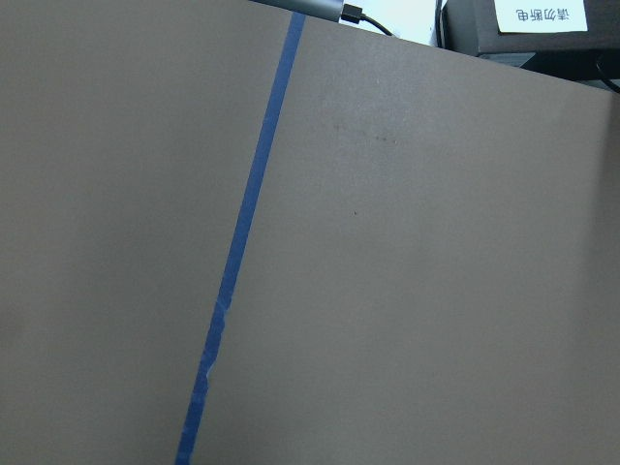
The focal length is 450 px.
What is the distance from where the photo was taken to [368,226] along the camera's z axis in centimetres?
32.4

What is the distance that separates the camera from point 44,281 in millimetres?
306

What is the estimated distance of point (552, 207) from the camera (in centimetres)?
33.5

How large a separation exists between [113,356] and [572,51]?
0.440 m

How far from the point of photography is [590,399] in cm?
32.2

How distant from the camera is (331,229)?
1.057ft

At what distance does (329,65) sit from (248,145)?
86mm

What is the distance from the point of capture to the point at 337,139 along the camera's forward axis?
1.079 ft

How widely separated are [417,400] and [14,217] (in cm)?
30.8

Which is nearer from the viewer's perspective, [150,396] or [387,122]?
[150,396]

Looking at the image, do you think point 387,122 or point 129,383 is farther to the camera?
point 387,122

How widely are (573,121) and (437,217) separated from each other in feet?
0.432

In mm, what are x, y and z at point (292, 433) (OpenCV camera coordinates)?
(-13, 138, 306)

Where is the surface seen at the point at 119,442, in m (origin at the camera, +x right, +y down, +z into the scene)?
(-0.128, 0.141, 0.298)

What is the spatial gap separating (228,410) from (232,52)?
25.5 cm

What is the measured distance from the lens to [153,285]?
310 mm

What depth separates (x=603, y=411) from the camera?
0.322 metres

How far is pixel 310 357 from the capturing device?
1.024ft

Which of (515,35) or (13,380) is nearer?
(13,380)

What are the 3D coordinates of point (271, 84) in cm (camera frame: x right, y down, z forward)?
(-2.9, -10.8, 33.0)

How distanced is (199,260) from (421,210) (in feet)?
0.538
